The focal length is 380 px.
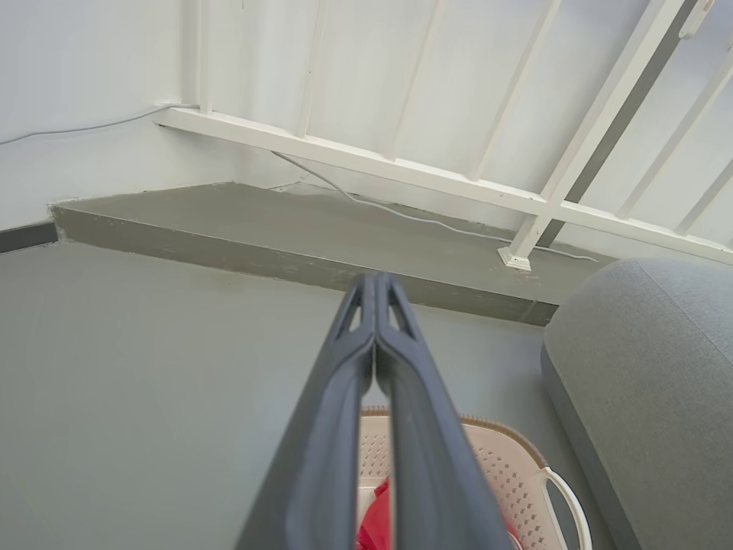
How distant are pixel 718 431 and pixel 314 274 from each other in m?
0.639

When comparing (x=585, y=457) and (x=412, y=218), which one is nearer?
(x=585, y=457)

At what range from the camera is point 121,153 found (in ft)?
2.229

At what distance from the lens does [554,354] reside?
2.127 ft

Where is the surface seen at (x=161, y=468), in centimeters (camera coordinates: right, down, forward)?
(-25.6, 24.2, 46.1)

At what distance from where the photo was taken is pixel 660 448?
43.9cm

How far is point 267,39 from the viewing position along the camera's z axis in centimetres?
76.0

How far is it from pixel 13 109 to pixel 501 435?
2.748 ft

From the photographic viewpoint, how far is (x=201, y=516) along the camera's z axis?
43.6 cm

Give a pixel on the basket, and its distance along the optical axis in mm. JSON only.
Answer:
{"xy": [498, 465], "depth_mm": 486}

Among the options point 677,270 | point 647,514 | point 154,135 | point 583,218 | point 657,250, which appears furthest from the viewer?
point 657,250

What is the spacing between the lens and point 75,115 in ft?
1.928

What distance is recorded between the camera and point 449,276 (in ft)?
2.719

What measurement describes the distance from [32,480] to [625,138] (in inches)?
51.87

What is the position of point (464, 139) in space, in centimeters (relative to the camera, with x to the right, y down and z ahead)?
(26.0, -36.1, 98.3)

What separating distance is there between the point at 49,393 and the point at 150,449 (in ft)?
0.544

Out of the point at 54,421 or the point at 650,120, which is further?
the point at 650,120

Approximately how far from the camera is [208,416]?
528 mm
